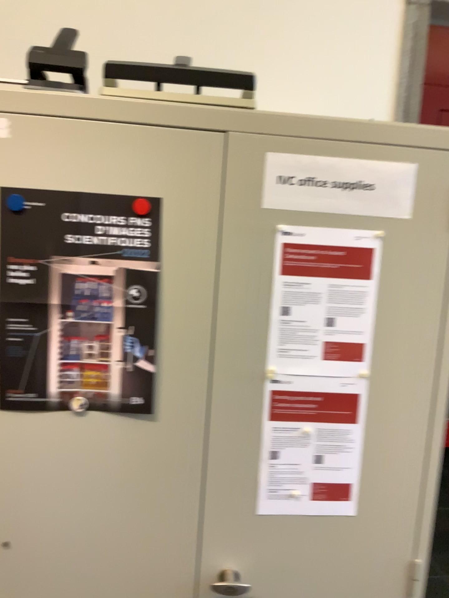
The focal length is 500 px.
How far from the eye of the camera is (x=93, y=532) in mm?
1010

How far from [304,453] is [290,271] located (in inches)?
14.8

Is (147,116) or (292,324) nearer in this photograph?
(147,116)

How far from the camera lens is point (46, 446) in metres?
0.98

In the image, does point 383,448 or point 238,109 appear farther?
point 383,448

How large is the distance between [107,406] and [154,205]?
1.31 feet

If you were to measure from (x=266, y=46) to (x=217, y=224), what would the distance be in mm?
755

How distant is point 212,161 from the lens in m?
0.95

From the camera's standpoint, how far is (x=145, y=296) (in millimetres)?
958

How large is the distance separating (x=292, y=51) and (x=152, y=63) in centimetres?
40

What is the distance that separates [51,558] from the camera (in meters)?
1.01

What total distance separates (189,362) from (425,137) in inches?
25.2

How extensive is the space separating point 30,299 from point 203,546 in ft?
2.01

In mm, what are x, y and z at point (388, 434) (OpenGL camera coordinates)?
(341, -295, -1040)

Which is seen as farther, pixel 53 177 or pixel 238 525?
pixel 238 525

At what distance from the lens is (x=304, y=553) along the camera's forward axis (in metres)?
1.06

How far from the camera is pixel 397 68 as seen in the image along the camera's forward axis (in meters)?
1.48

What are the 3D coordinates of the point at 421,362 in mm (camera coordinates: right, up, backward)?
(405, -143, -1030)

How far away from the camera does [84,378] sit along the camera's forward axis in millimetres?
970

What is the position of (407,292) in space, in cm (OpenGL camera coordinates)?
(37, 0, -101)

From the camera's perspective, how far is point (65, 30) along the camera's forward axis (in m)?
1.07
